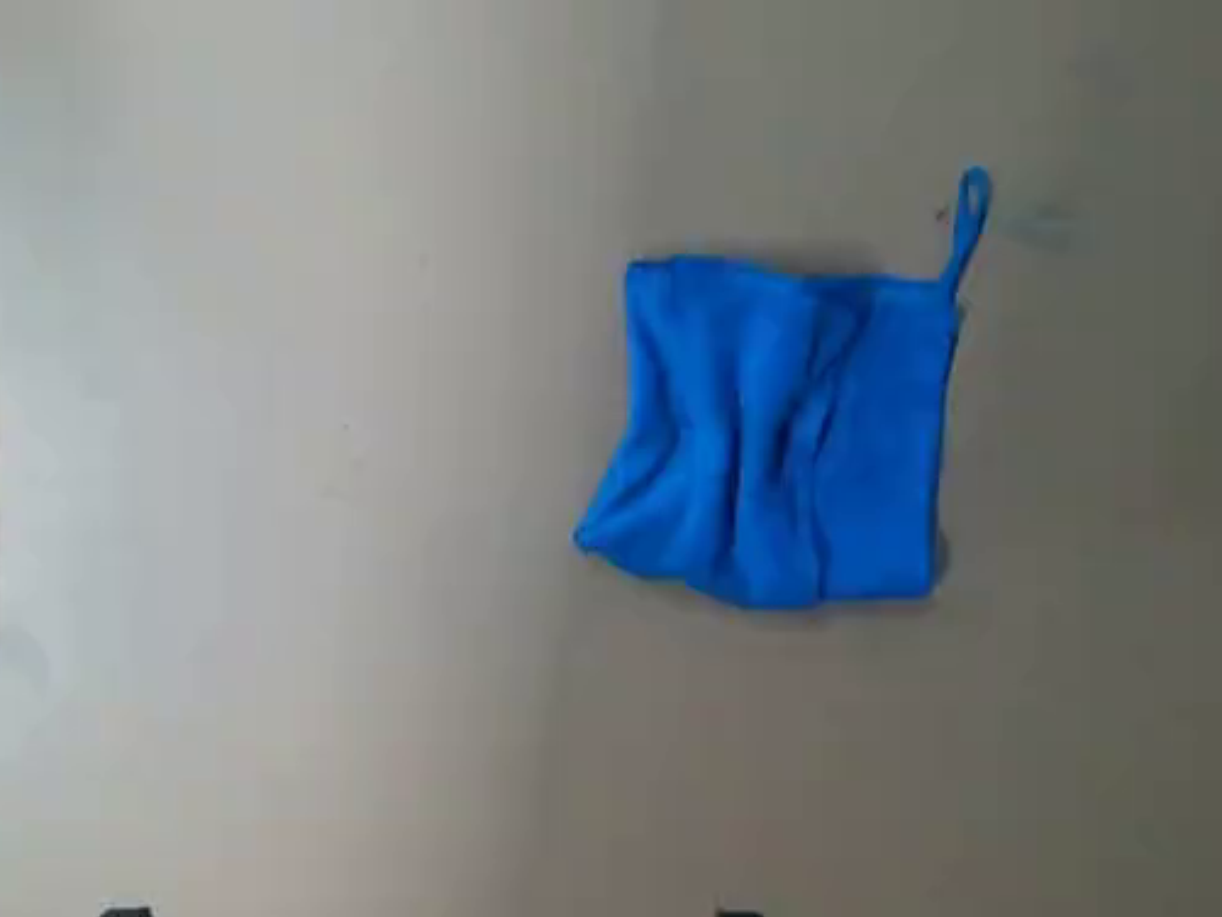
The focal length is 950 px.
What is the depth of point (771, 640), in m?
0.46
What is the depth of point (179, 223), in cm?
41.3
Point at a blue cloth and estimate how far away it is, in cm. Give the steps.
Position in the image: (774, 469)
Edge pixels: (629, 353), (945, 399)
Size in pixels = sqrt((945 - 629)^2 + (399 - 353)^2) = 319 px
Real size ≈ 14.3 cm
Distance from the camera = focal length * real size / size in pixels = 950 * 14.3 / 319 = 42.6 cm
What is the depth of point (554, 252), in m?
0.41
